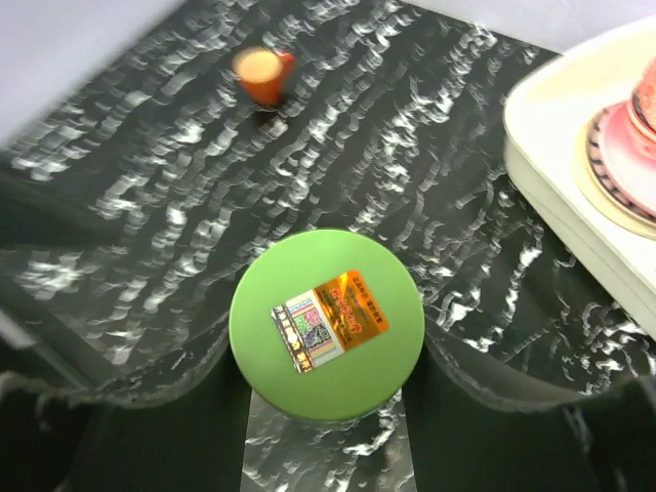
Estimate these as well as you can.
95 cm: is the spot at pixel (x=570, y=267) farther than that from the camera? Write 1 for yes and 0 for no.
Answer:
0
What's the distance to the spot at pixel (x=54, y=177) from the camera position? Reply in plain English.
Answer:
56.5 cm or so.
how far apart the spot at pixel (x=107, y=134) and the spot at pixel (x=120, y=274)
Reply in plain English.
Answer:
24.0 cm
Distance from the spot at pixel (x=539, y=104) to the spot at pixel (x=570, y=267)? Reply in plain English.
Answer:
It comes to 19.8 cm.
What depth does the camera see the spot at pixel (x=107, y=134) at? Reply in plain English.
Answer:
It's roughly 59.3 cm from the lens.
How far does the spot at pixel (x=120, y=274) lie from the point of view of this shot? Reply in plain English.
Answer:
The camera is 48.9 cm from the spot at pixel (x=120, y=274).
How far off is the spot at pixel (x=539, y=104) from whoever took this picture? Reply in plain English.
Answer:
The camera is 48.0 cm from the spot at pixel (x=539, y=104).
